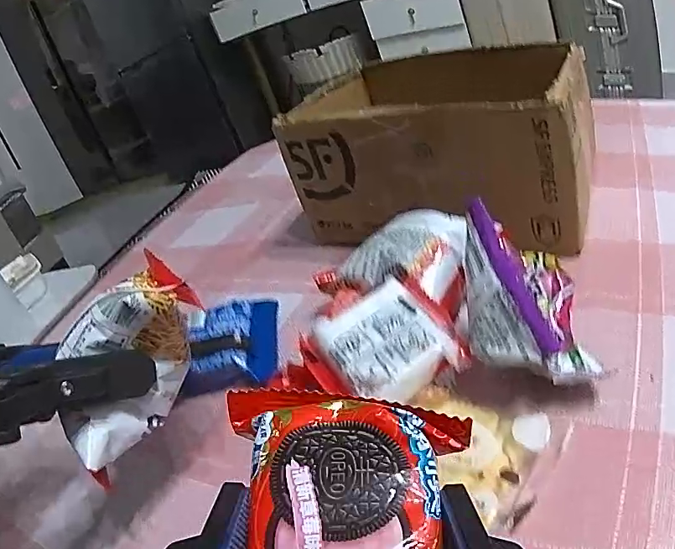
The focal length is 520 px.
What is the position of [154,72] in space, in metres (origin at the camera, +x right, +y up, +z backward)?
(-0.869, 1.011, -2.267)

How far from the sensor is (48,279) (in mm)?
928

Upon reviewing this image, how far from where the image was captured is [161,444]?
27.0 centimetres

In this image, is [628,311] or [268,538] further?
[628,311]

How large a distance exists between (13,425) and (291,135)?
0.892 ft

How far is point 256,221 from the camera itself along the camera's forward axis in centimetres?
50.0

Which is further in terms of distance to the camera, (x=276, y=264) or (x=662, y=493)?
(x=276, y=264)

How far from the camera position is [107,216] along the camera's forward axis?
107.50 inches

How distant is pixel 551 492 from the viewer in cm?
17.6

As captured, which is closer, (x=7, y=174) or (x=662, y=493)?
(x=662, y=493)

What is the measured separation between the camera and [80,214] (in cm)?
310.5

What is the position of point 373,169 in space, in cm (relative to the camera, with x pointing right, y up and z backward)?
(2.4, 7.1, -33.9)

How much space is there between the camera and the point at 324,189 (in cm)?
37.1

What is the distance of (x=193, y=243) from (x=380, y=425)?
1.436 ft

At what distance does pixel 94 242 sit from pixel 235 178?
2101mm

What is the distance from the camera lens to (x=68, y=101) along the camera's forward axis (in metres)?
2.674

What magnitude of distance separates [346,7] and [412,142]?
2118 millimetres

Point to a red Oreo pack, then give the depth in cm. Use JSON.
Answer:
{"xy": [345, 531], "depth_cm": 9.1}
